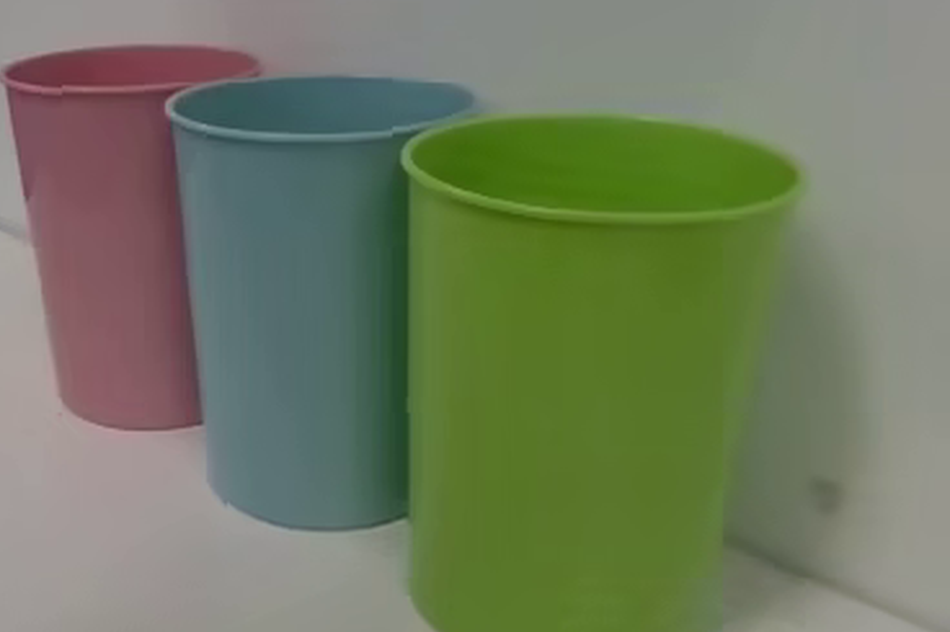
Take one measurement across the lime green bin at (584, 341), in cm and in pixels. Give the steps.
True size ≈ 14.0 cm
Opposite edges: (411, 397), (744, 397)
Size in pixels = 744 − 411 = 333 px
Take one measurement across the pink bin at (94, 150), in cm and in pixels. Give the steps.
True size ≈ 26.4 cm
Opposite edges: (130, 47), (130, 426)
Size in pixels = 426 − 47 = 379 px
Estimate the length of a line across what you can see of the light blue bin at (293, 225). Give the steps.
True size ≈ 26.3 cm
Opposite edges: (321, 78), (321, 527)
Size in pixels = 527 − 78 = 449 px
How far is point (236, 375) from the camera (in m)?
0.543
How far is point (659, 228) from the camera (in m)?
0.359
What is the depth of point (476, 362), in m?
0.412
